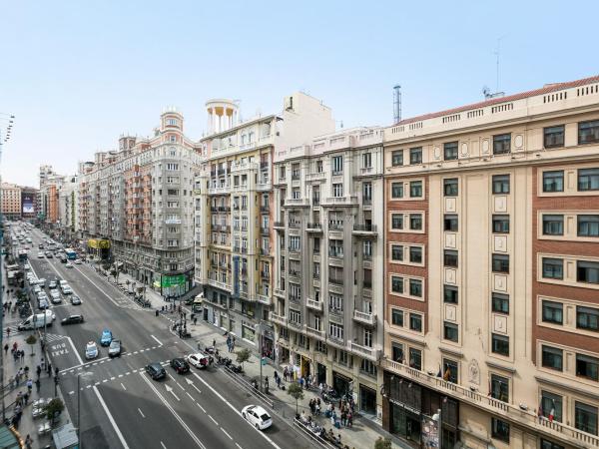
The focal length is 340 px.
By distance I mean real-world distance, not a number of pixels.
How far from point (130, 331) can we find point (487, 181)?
61420 millimetres

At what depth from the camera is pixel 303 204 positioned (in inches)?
1725

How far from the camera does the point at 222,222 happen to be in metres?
62.4

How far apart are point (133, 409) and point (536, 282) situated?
4146 centimetres

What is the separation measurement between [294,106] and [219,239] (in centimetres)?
2734

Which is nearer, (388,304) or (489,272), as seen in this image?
(489,272)

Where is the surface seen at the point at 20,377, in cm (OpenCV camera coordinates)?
(-3557, 1954, 4328)

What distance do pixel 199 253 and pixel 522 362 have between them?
5593 cm

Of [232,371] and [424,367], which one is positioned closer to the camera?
[424,367]

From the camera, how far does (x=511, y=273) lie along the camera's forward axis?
90.1 ft

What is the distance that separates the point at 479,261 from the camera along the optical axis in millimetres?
29219

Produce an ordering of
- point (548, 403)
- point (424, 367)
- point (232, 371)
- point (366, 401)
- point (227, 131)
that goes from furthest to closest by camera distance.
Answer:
point (227, 131) > point (232, 371) > point (366, 401) > point (424, 367) > point (548, 403)

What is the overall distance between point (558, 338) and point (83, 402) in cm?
4754

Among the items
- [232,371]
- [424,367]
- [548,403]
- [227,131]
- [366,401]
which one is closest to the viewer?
[548,403]

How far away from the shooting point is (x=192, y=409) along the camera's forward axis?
124 feet

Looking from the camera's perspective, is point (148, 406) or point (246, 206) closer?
point (148, 406)

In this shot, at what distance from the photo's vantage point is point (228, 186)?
6009 centimetres

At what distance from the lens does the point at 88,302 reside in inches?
3071

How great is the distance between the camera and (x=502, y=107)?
27.9 meters

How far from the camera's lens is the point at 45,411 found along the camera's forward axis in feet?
114

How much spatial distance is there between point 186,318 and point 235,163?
34.2 meters

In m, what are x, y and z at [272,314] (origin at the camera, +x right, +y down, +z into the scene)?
(-3.99, 13.13, 49.34)

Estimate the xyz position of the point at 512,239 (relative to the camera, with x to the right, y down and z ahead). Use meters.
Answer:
(17.22, 1.25, 27.44)
